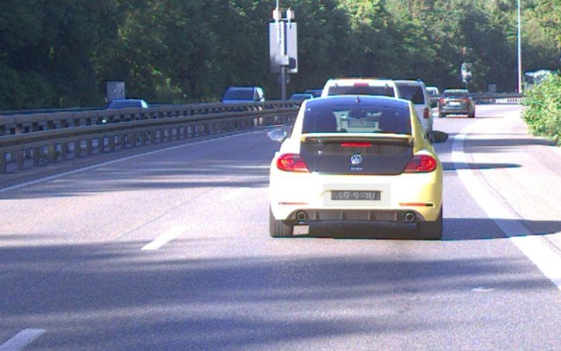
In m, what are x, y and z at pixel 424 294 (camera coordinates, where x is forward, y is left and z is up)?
(18.58, -1.08, -0.89)

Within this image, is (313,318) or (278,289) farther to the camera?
(278,289)

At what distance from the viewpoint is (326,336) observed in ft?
50.0

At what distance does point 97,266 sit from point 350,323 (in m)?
5.33

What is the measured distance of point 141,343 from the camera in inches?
581

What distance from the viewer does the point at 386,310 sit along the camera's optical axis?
55.8 feet

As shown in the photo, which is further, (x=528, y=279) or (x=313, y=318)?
(x=528, y=279)

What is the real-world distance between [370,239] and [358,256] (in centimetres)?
250

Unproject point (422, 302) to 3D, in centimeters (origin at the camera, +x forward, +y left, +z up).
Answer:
(1773, -102, -91)

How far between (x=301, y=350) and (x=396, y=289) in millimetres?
4492

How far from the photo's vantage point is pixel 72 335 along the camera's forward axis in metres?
15.2

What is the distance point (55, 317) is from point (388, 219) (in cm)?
768

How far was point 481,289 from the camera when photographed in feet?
61.9

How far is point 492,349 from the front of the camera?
14506 mm

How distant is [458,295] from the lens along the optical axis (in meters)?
18.5

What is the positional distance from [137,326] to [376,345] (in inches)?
72.7

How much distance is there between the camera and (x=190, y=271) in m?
20.3

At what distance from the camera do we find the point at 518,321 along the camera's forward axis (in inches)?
648

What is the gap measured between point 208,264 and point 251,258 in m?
0.77

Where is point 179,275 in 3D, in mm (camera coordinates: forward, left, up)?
(20043, 816, -800)
